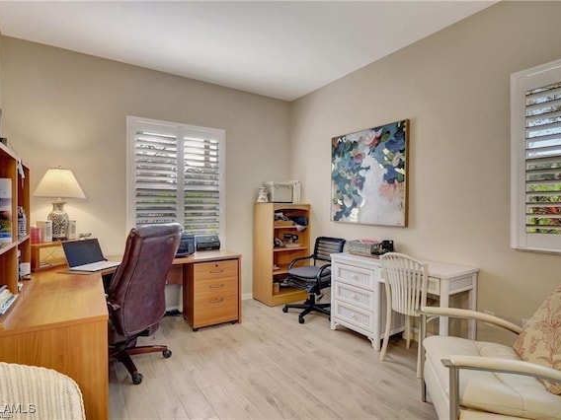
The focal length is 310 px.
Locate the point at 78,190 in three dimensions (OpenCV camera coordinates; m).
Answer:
(-1.83, -0.17, 2.85)

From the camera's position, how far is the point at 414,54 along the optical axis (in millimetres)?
2978

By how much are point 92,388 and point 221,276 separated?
1832mm

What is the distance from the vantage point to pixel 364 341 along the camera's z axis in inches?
116

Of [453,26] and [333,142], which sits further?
[333,142]

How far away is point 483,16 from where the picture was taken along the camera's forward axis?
8.11 ft

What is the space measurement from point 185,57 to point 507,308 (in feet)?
12.1

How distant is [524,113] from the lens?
2.24m

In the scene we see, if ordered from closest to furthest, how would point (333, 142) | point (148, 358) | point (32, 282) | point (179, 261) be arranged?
point (32, 282) < point (148, 358) < point (179, 261) < point (333, 142)

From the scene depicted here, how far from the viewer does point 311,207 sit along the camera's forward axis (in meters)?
4.28

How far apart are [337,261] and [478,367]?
6.30ft

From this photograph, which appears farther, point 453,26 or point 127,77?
point 127,77

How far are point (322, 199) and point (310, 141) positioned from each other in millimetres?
835

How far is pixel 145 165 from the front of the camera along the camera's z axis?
354 centimetres

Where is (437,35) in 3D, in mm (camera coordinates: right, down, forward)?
(1398, -1556, 2786)

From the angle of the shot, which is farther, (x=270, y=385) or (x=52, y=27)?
(x=52, y=27)

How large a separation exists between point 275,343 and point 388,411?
121 cm

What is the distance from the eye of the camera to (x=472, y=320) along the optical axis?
2.50m

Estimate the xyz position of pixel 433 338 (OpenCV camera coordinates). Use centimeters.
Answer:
(95, 80, 193)

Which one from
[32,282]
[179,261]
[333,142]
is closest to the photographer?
[32,282]

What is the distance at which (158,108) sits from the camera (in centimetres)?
363

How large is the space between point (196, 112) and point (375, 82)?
7.02ft

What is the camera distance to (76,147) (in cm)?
318
